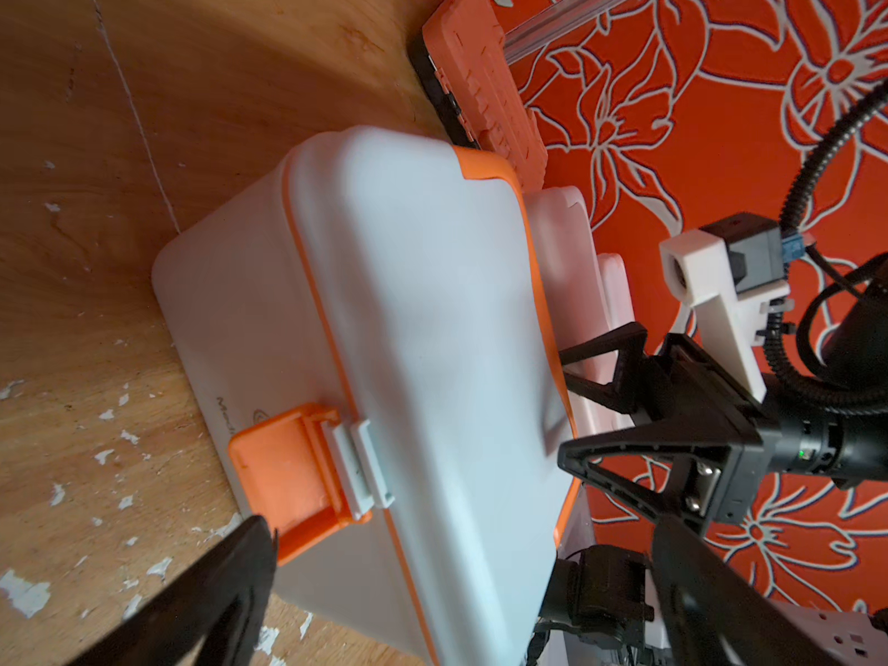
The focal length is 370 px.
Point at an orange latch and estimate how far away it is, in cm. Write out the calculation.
Pixel: (282, 459)
Opposite edges: (276, 417), (327, 537)
Size in pixels = sqrt((327 - 276)^2 + (537 - 417)^2) = 130 px
True size ≈ 4.5 cm
Distance from the camera = focal length * true size / size in pixels = 370 * 4.5 / 130 = 12.8 cm
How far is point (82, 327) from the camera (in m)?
0.17
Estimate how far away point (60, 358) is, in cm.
16.1
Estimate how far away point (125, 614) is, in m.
0.17
